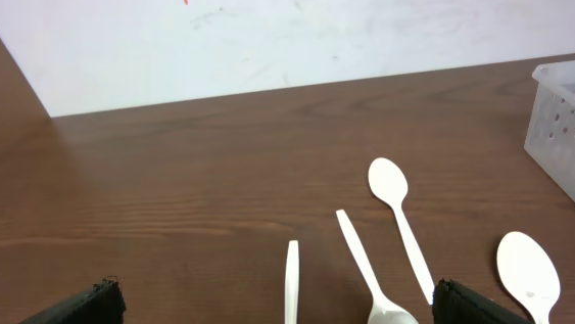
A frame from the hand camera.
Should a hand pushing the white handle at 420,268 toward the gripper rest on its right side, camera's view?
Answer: Yes
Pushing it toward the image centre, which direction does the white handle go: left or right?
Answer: Left
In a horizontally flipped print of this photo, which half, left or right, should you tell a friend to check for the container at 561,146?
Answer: Left
